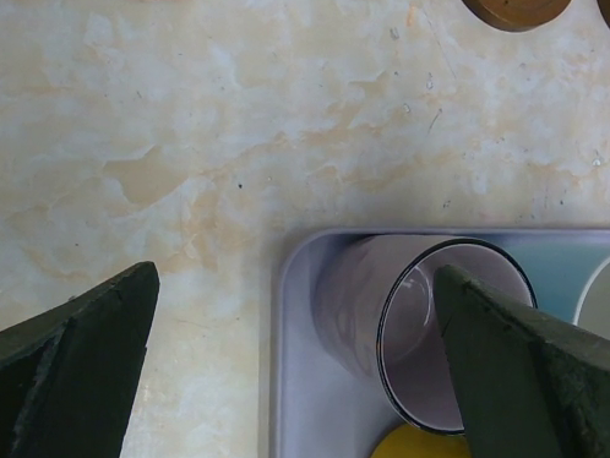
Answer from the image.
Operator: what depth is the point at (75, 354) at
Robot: 9.5 centimeters or so.
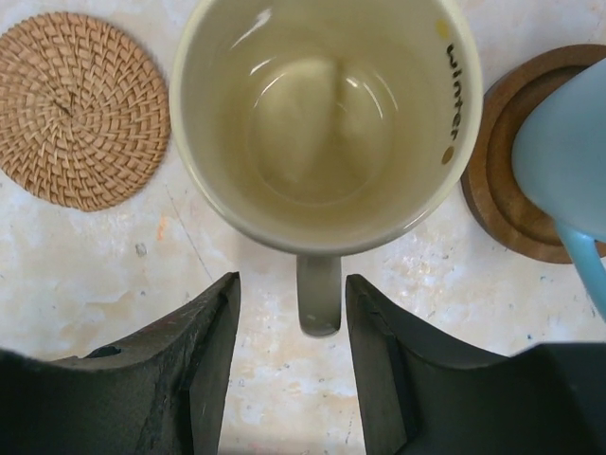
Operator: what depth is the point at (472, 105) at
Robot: 9.1 centimeters or so.
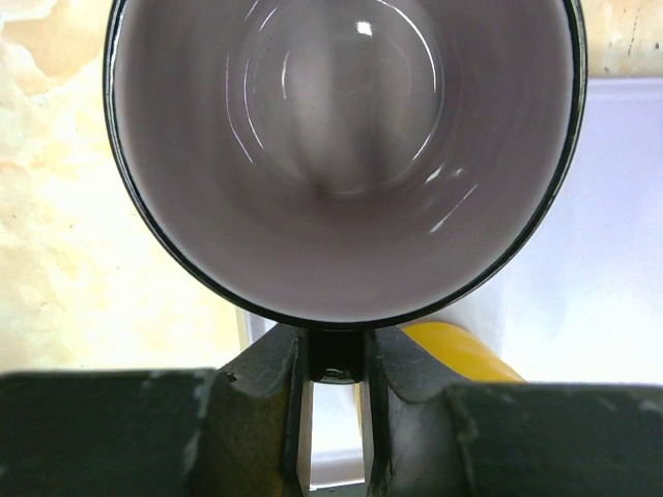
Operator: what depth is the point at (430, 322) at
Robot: 22.3 centimeters or so.
